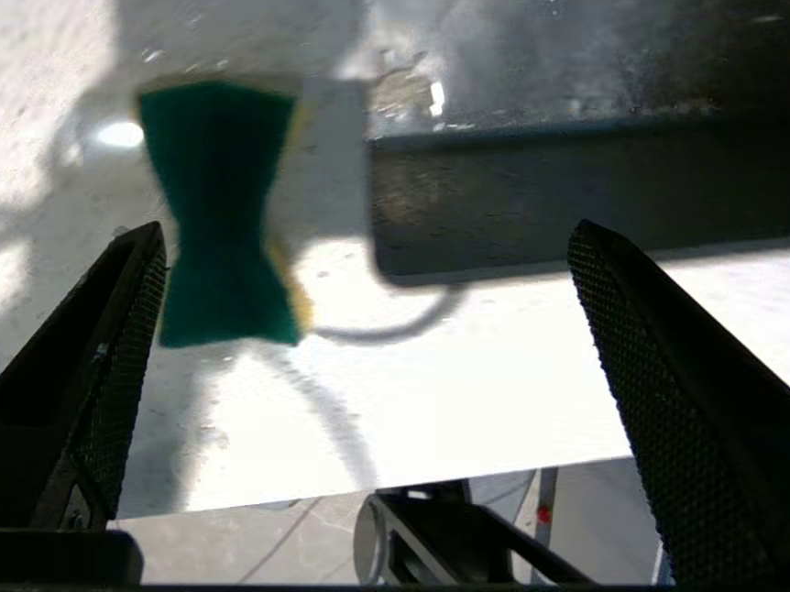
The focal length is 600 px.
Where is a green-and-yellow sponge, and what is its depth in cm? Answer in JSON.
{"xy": [213, 121], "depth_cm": 20.6}
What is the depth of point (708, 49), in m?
0.427
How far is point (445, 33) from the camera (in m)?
0.408
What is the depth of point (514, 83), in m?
0.423
